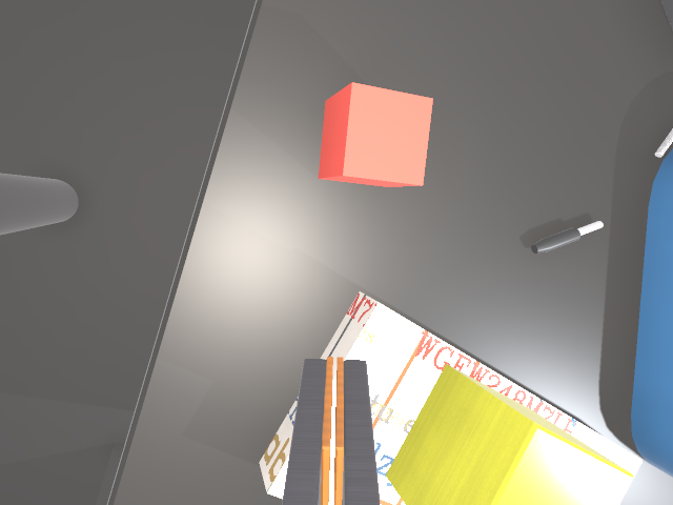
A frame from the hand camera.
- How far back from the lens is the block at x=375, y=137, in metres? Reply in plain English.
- Depth: 0.160 m.
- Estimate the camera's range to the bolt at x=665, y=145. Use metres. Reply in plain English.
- About 0.242 m.
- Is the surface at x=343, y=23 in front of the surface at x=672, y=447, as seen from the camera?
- Yes
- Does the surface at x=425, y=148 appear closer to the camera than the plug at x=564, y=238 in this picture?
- Yes
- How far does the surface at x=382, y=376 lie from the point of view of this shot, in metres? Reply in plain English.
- 0.184 m from the camera.
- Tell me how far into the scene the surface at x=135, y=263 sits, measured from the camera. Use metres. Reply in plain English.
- 0.973 m or so.
